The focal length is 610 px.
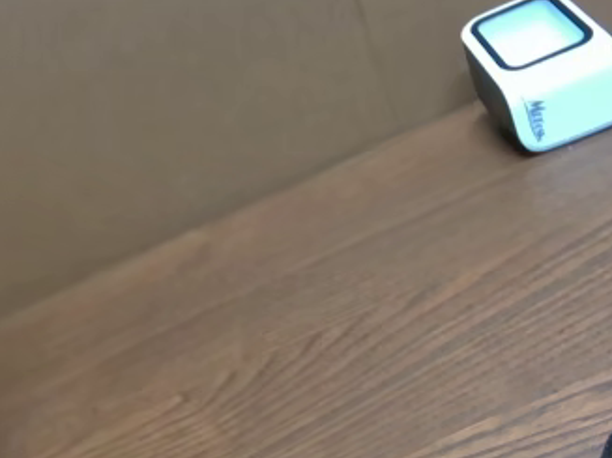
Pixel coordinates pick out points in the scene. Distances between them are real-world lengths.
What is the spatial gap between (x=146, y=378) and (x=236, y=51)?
0.32 m

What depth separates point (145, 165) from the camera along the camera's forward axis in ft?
2.02

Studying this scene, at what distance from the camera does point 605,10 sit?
2.036 ft

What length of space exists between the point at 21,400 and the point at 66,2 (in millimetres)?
352

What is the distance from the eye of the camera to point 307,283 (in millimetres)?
463

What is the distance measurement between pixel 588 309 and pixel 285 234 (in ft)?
0.90

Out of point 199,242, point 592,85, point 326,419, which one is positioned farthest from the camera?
point 199,242

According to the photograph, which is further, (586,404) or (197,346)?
(197,346)

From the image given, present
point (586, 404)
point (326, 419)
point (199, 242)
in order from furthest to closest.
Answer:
point (199, 242) > point (326, 419) > point (586, 404)

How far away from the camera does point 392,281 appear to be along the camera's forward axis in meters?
0.42

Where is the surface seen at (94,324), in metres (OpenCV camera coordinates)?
(-0.193, 0.087, 0.540)

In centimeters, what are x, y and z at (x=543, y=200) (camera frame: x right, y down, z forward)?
(16.6, -1.9, 43.9)

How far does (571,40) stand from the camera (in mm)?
486

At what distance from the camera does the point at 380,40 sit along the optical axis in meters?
0.60

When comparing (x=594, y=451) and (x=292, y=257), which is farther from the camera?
(x=292, y=257)

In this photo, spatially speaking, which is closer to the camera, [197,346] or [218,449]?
[218,449]

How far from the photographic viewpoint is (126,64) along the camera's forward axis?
0.57 meters

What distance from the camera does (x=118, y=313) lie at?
538 millimetres

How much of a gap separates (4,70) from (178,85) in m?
0.16

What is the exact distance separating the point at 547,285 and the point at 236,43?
366 mm

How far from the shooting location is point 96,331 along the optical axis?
0.52m

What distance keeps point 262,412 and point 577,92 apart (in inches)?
13.08

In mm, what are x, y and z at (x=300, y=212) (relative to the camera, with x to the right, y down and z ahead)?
(-6, -15, 571)
